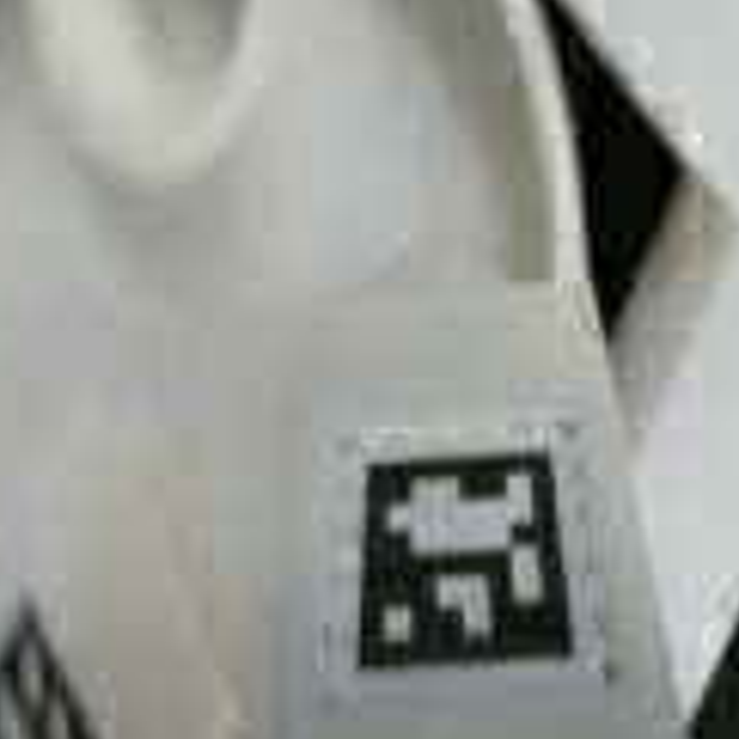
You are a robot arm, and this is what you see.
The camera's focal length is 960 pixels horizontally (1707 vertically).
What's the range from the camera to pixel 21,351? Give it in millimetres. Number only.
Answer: 161
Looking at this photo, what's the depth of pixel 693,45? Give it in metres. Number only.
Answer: 0.126
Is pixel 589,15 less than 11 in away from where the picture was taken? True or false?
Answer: True.
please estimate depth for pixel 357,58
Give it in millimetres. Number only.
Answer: 149
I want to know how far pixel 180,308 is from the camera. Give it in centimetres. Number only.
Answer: 16.0
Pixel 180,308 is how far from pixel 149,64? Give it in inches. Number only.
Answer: 0.9
